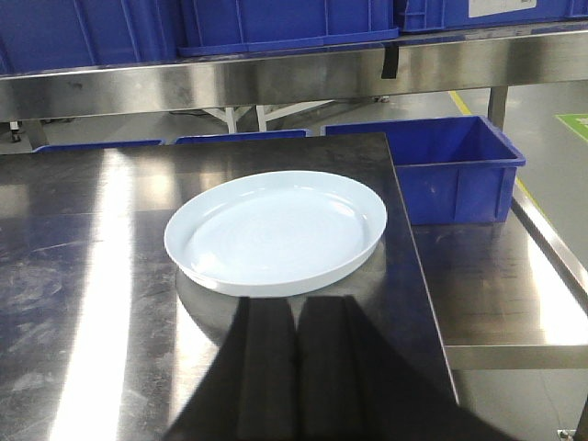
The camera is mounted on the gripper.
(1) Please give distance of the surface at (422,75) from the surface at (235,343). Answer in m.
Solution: 0.542 metres.
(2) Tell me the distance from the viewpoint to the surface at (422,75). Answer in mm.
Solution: 571 millimetres.
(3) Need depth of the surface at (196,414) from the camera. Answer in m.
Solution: 0.074 metres.
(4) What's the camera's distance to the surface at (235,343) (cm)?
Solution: 9.3 centimetres.
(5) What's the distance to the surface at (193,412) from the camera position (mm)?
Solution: 74 millimetres.
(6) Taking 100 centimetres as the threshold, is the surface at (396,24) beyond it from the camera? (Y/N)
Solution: N.
